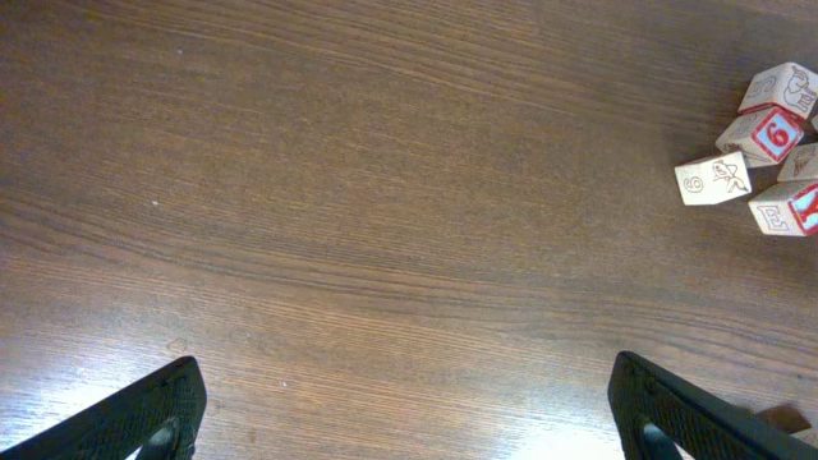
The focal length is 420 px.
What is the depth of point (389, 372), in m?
0.306
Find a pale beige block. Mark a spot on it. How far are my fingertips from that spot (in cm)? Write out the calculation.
Where the fingertips would meet: pixel (406, 378), depth ≈ 9.5 cm
Pale beige block: pixel (762, 133), depth ≈ 28.9 cm
Forward = object depth - fingertip depth = 28.9 - 9.5 = 19.4 cm
Right of the fingertips ≈ 24.9 cm
Down from the fingertips ≈ -10.3 cm
Total distance = sqrt(forward^2 + right^2 + down^2) = sqrt(19.4^2 + 24.9^2 + (-10.3)^2) = 33.2 cm
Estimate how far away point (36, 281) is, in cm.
28.9
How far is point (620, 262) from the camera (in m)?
0.317
